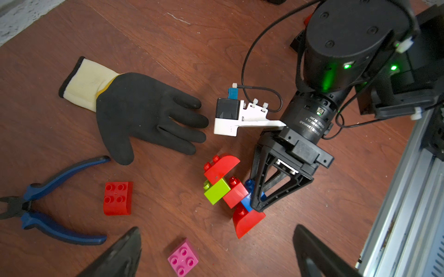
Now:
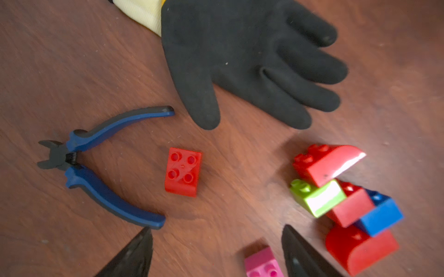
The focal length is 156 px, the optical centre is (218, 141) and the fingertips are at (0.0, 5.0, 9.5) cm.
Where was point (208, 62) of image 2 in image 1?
[125, 127]
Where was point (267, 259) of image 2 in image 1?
[182, 244]
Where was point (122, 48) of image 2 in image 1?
[71, 123]
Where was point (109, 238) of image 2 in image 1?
[58, 267]
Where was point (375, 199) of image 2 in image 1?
[250, 188]
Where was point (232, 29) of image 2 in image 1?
[141, 107]
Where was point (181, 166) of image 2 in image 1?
[114, 193]
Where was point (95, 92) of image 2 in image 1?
[48, 155]
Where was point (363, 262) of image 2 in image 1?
[245, 228]
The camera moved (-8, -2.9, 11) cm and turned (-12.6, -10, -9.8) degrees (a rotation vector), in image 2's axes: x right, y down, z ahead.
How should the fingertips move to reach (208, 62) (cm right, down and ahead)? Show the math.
Match in image 1: (125, 127)
Lens distortion: small
Without the rotation = (125, 127) rotated by (12.6, 10, 9.8) degrees = (161, 81)
Disparity in x = 161 − 208 = -47 px
Pixels from centre = 161 − 218 = -57 px
Depth = (focal length × move right − pixels from centre × move ahead) / disparity = (156 × (-8) − (-57) × 11) / (-47) = (-1248 − (-627)) / (-47) = -621 / (-47) = 13.2 cm
Right of the camera ≈ -0.9 cm
Down from the camera ≈ -6.3 cm
From the fingertips = (right, down, depth) − fingertips = (-0.9, -6.3, 13.2) − (0.0, 5.0, 9.5) = (-0.9, -11.3, 3.7) cm
Would the fingertips close on that exact spot? no
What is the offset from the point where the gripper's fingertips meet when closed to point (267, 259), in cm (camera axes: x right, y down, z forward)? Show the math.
Match in image 1: (182, 244)
Lens distortion: small
Without the rotation = (182, 244) rotated by (12.6, 10, 9.8) degrees = (200, 194)
Disparity in x = 200 − 267 = -67 px
Pixels from centre = 200 − 218 = -18 px
Depth = (focal length × move right − pixels from centre × move ahead) / disparity = (156 × (-8) − (-18) × 11) / (-67) = (-1248 − (-198)) / (-67) = -1050 / (-67) = 15.7 cm
Right of the camera ≈ 4.9 cm
Down from the camera ≈ 11.1 cm
From the fingertips = (right, down, depth) − fingertips = (4.9, 11.1, 15.7) − (0.0, 5.0, 9.5) = (4.9, 6.1, 6.2) cm
Would the fingertips close on that exact spot? no
